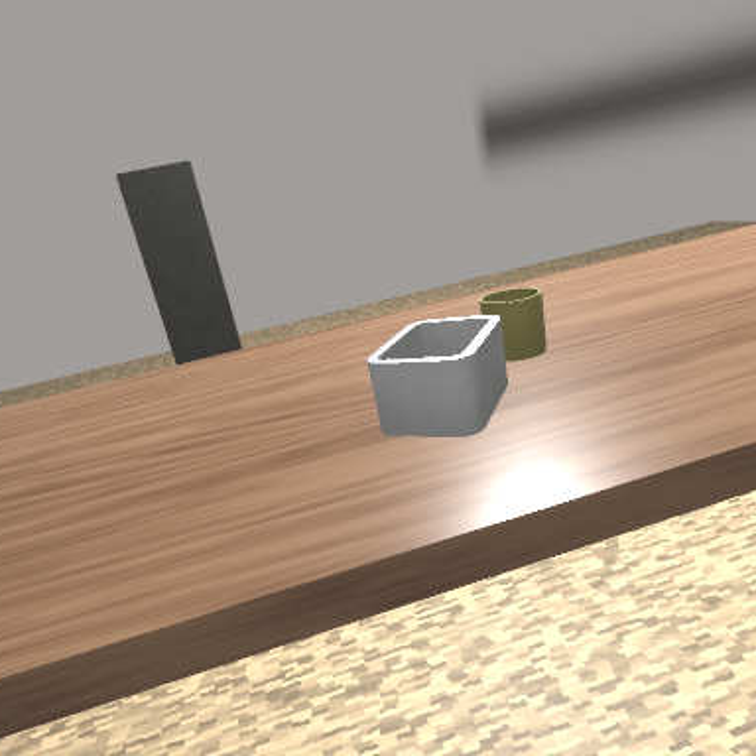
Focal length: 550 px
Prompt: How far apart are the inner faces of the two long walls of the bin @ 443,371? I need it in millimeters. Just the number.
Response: 62

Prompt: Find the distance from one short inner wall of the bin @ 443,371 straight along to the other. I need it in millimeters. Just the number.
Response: 92

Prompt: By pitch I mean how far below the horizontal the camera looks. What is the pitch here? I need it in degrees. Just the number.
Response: 18

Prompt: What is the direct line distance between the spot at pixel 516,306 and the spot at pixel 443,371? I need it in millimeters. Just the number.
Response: 151

